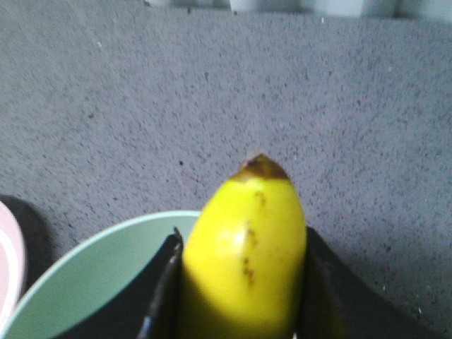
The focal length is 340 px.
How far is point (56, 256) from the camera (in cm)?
30.8
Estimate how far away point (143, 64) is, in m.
0.419
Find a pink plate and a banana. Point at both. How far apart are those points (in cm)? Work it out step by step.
Pink plate: pixel (13, 259), depth ≈ 29.3 cm
Banana: pixel (244, 254), depth ≈ 8.7 cm
Difference in the image plane ≈ 19.4 cm
Depth difference = 29.3 - 8.7 = 20.6 cm
Total distance = √(difference in the image plane² + depth difference²) = √(19.4² + 20.6²) = 28.3 cm
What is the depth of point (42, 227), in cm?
32.4
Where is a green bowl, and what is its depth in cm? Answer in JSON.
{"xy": [99, 268], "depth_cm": 22.1}
